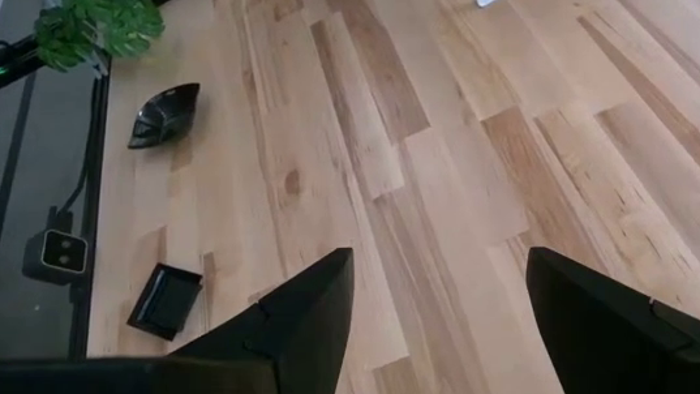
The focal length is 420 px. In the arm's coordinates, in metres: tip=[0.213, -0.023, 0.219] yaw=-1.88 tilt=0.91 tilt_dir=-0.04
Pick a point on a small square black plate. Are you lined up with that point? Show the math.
Small square black plate: pixel (174, 283)
Spot straight below the gripper: (527, 365)
Error right in the picture ~ -0.319 m
Error up in the picture ~ 0.080 m
Picture right, in the arm's axes = (cos(yaw), sin(yaw)) = (cos(-1.88), sin(-1.88)) = (-0.304, -0.953)
Picture up, in the arm's axes = (-sin(yaw), cos(yaw)) = (0.953, -0.304)
Move = error right * picture right + error up * picture up = -0.319 * (-0.304, -0.953) + 0.080 * (0.953, -0.304) = (0.173, 0.280) m
New position = tip + move = (0.213, -0.023) + (0.173, 0.280) = (0.386, 0.257) m
Length of the move = sqrt(0.173**2 + 0.280**2) = 0.329 m
Lined up (within 0.02 m)? 0.329 >= 0.02, so no
